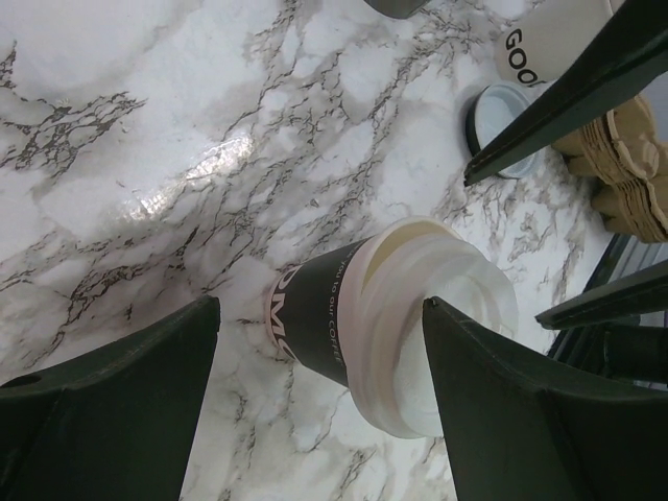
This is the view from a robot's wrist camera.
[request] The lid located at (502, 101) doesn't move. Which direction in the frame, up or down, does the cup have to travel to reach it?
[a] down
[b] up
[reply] b
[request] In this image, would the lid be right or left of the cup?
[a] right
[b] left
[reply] a
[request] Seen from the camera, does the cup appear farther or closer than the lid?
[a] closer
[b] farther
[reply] a
